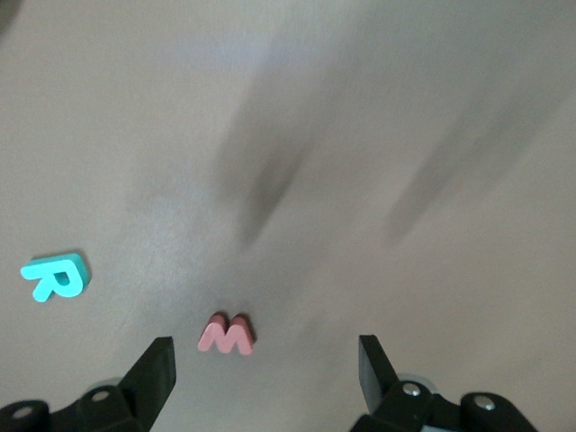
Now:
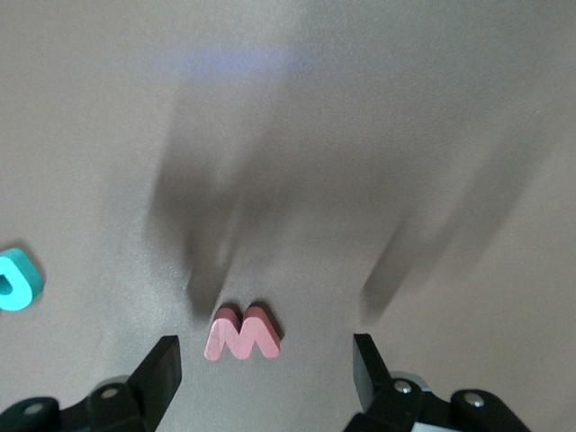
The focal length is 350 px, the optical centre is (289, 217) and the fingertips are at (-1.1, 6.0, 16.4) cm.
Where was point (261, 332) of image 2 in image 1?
[241, 336]
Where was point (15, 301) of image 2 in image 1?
[70, 290]
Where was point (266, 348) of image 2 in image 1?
[243, 347]
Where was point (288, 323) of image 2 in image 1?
[261, 331]
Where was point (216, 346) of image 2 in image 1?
[207, 341]
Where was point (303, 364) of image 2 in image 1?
[268, 362]
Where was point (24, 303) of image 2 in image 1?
[76, 292]
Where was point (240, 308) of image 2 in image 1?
[229, 317]
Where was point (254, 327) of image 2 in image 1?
[236, 332]
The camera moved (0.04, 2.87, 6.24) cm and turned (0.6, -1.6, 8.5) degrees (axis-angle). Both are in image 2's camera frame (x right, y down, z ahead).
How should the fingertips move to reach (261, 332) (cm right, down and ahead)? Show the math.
Match in image 1: (241, 336)
Lens distortion: small
Without the rotation = (241, 336) rotated by (-0.6, 1.6, -8.5) degrees = (269, 345)
Disparity in y = 345 - 332 = 13 px
Pixels from centre = 345 - 217 = 128 px
Depth = (focal length × move down - pixels from centre × move ahead) / disparity = (350 × 2.87 - 128 × 6.24) / 13 = (1004.5 - 798.72) / 13 = 205.78 / 13 = 15.8 cm
Right of the camera = (x - centre x) × depth / focal length = (261 - 289) × 15.8 / 350 = -1.3 cm
Down from the camera = (y - centre y) × depth / focal length = (332 - 217) × 15.8 / 350 = 5.2 cm
Offset = (right, down, depth) - fingertips = (-1.3, 5.2, 15.8) - (-1.1, 6.0, 16.4) = (-0.2, -0.8, -0.6) cm
Is that point where the fingertips would close? yes
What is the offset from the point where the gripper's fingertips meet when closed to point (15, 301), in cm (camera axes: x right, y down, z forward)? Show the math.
Match in image 1: (70, 290)
Lens distortion: small
Without the rotation = (70, 290) rotated by (-0.6, 1.6, -8.5) degrees = (96, 323)
Disparity in x = 96 - 15 = 81 px
Pixels from centre = 96 - 289 = -193 px
Depth = (focal length × move right - pixels from centre × move ahead) / disparity = (350 × 0.04 - (-193) × 6.24) / 81 = (14 - (-1204.32)) / 81 = 1218.32 / 81 = 15.0 cm
Right of the camera = (x - centre x) × depth / focal length = (15 - 289) × 15.0 / 350 = -11.7 cm
Down from the camera = (y - centre y) × depth / focal length = (301 - 217) × 15.0 / 350 = 3.6 cm
Offset = (right, down, depth) - fingertips = (-11.7, 3.6, 15.0) - (-1.1, 6.0, 16.4) = (-10.6, -2.4, -1.4) cm
Is that point where the fingertips would close? no
